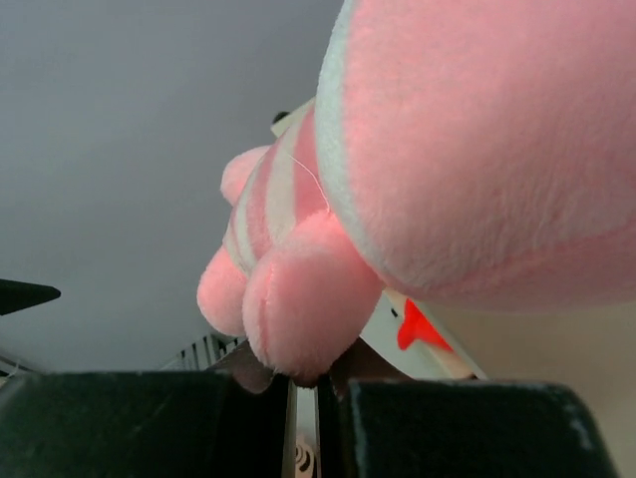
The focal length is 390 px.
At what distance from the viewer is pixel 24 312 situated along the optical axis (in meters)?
0.684

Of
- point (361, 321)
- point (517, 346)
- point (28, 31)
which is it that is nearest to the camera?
point (361, 321)

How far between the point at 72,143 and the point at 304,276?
613 mm

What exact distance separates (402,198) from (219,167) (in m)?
0.626

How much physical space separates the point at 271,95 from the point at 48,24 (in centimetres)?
29.7

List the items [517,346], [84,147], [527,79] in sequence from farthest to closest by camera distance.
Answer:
[84,147], [517,346], [527,79]

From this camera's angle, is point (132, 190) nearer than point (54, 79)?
No

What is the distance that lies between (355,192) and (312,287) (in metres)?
0.020

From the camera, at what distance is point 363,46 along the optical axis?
0.247 ft

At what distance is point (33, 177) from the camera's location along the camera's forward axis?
56.2 centimetres

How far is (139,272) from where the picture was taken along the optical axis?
722mm

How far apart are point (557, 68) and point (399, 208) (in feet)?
0.109

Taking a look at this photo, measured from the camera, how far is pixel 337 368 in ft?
0.251

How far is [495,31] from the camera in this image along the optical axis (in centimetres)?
6.4

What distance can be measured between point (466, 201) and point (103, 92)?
0.597m

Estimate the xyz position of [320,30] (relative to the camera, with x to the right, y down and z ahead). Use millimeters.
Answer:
(4, -317, 592)

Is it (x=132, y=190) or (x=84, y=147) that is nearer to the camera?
(x=84, y=147)

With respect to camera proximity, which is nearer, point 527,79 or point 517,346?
point 527,79

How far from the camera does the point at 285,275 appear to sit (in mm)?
73

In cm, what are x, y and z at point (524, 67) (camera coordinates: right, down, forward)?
(3.4, -2.8, 6.3)

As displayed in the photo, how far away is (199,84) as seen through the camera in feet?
1.886

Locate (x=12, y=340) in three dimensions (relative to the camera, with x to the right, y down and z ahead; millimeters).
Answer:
(-561, 187, 707)

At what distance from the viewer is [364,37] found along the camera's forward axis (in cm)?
7.5
